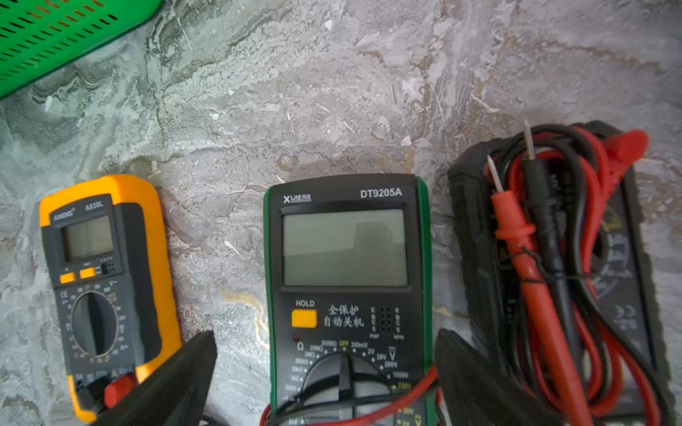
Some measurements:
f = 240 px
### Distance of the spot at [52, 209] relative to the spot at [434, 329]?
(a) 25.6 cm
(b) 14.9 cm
a

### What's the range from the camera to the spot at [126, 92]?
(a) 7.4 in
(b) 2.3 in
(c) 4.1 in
a

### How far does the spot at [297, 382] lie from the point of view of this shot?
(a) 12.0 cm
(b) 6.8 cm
a

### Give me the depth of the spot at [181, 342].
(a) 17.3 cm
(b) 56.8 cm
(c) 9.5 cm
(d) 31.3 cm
a

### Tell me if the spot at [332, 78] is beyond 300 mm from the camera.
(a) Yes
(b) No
b

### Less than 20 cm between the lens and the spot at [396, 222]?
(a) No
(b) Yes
b

